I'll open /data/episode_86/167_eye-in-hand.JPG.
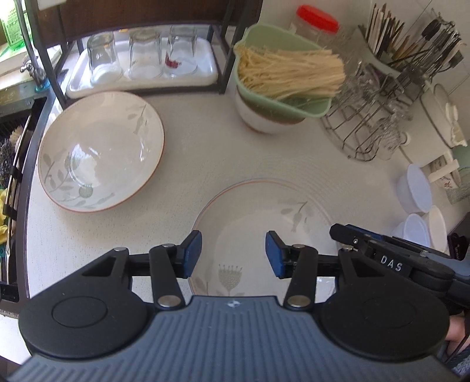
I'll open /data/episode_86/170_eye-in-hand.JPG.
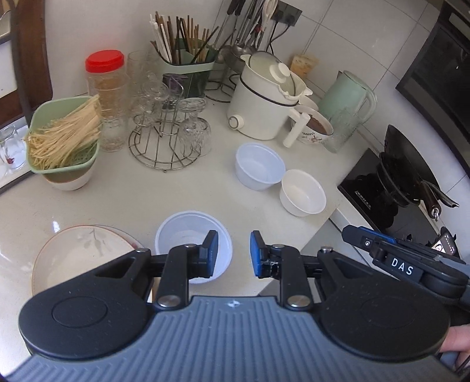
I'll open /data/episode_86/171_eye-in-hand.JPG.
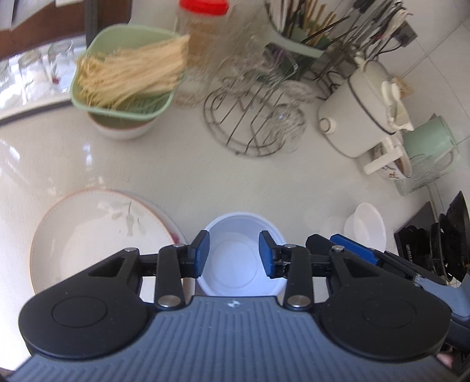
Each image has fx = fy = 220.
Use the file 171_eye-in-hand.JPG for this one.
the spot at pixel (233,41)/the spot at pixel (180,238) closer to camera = spot at pixel (180,238)
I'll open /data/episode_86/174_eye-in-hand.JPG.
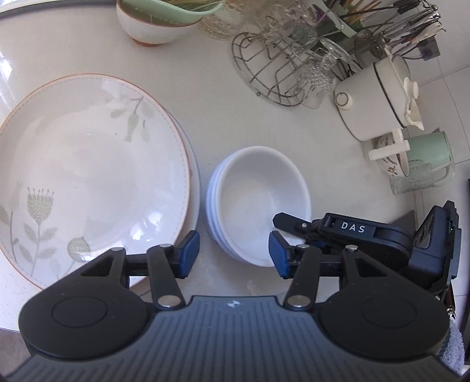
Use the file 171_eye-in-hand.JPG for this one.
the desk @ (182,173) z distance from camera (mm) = 323
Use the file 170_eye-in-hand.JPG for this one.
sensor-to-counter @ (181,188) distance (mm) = 427
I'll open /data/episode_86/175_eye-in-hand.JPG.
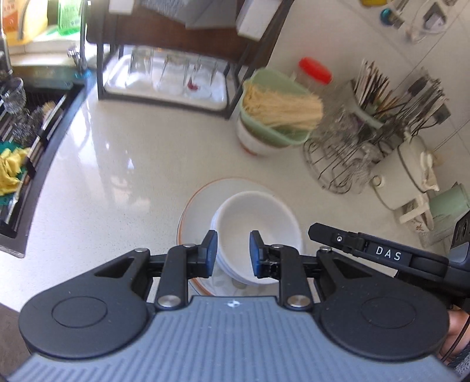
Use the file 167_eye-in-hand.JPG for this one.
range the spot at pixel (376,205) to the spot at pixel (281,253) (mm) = 357
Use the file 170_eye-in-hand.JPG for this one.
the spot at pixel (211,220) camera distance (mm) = 360
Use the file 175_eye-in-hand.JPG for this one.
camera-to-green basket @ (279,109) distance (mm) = 363
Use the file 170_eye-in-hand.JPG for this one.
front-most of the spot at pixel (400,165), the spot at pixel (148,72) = spot at pixel (148,72)
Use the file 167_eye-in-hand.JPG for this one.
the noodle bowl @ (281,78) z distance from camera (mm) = 257
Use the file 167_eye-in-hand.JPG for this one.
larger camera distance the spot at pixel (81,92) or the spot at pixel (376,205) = spot at pixel (376,205)
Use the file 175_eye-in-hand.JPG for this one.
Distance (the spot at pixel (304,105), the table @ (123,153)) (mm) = 322
